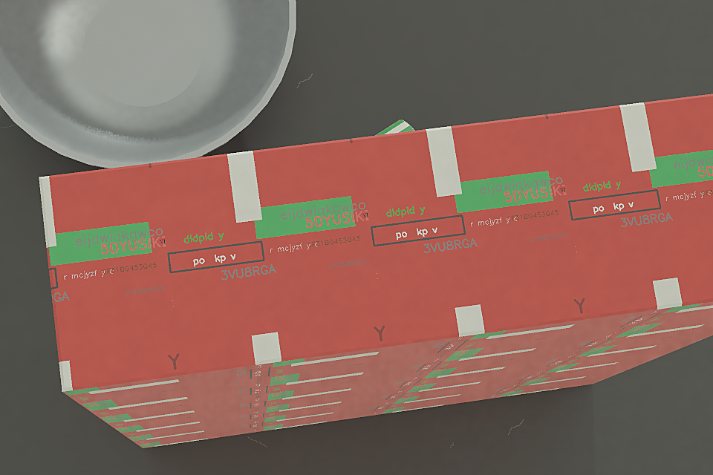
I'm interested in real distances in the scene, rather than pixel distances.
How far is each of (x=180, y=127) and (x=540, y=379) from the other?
0.203m

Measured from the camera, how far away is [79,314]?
36.6 cm

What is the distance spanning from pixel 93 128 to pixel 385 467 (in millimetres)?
201

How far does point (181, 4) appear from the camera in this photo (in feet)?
2.210

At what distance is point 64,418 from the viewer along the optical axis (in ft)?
2.090

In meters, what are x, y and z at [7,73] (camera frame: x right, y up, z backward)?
(-0.153, 0.072, -0.632)

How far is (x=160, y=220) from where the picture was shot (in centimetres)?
37.3

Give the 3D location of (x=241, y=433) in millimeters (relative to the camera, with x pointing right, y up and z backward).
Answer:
(-51, -87, -638)

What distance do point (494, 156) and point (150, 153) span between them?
28.8 centimetres

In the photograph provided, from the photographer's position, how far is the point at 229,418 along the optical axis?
1.755 ft

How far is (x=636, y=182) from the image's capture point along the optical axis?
0.384 metres

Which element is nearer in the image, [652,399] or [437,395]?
[437,395]

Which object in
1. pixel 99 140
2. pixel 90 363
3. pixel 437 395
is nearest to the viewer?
pixel 90 363

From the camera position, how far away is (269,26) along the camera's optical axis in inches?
25.55

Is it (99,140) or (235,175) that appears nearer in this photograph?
(235,175)

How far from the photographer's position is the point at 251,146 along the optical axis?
0.667m

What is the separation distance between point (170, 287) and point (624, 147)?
0.412 ft
